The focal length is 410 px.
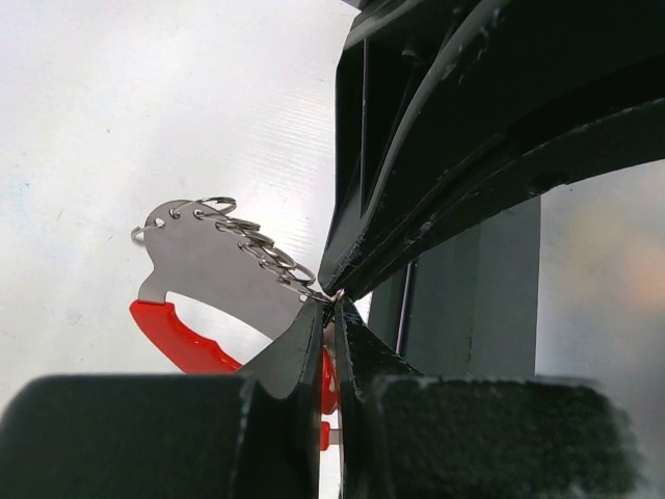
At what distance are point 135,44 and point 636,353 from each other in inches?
22.69

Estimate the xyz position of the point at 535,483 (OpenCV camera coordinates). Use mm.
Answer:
(14, 16, 29)

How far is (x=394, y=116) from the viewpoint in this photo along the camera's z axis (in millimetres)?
117

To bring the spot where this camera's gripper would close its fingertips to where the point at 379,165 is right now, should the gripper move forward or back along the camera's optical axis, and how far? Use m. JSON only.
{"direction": "back", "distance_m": 0.029}

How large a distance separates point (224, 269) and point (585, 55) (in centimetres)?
12.5

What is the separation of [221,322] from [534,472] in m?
0.320

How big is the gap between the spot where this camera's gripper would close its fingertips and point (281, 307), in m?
0.019

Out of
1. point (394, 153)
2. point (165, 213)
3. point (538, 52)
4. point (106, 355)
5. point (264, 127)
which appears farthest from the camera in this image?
point (264, 127)

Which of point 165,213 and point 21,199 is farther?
point 21,199

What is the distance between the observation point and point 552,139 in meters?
0.081

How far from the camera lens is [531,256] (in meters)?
0.409

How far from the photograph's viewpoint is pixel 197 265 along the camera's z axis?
0.154 metres

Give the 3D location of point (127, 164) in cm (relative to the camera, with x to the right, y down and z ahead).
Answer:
(-17.6, -7.8, 34.5)

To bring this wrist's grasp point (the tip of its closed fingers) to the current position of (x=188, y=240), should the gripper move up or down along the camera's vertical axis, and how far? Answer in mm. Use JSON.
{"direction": "up", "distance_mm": 23}

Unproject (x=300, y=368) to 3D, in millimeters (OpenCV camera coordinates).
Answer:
(-7, 22, 81)

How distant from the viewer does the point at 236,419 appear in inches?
1.32

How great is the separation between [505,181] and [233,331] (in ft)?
0.906

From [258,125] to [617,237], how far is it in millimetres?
402

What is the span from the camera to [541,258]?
41.3 cm

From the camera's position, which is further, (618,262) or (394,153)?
(618,262)

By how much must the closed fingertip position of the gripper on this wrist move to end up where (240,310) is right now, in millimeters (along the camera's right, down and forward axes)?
(-35, 4, 11)

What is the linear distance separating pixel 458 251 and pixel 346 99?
291 mm

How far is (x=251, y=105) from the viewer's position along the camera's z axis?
38.7 cm

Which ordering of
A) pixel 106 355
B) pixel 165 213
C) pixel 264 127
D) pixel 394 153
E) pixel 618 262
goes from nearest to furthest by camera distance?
pixel 394 153 → pixel 165 213 → pixel 106 355 → pixel 264 127 → pixel 618 262

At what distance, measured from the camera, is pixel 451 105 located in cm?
7.8

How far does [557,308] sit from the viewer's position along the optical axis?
1.320ft

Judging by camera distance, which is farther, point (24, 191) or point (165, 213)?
point (24, 191)
